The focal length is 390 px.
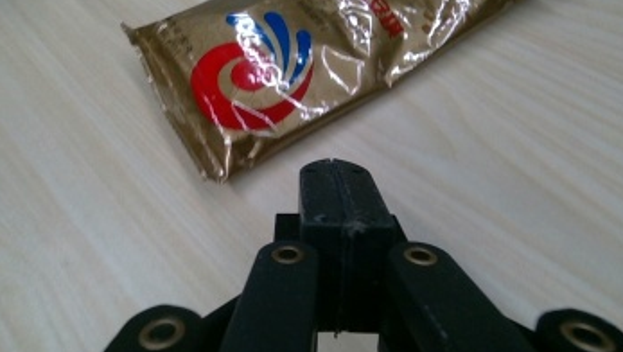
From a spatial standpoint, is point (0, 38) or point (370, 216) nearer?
point (370, 216)

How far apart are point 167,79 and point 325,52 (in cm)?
7.1

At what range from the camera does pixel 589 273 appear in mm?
145

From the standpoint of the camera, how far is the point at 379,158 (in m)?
0.168

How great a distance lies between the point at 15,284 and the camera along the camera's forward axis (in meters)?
0.152

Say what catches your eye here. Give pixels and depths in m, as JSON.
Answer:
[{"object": "pouch", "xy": [334, 45], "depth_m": 0.175}]

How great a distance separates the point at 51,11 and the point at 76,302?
17.4cm

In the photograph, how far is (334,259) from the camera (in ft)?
0.257

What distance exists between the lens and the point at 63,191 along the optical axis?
0.553ft

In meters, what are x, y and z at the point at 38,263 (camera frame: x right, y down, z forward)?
(-0.112, 0.036, 0.156)

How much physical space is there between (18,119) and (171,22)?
0.305 feet

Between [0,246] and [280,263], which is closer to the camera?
[280,263]

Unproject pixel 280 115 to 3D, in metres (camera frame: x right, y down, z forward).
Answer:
(-0.013, -0.026, 0.164)

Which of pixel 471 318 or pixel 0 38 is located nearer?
pixel 471 318

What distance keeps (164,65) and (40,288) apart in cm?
10.5

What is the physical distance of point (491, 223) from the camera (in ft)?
0.506

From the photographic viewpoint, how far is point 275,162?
0.170m

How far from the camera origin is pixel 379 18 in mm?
181
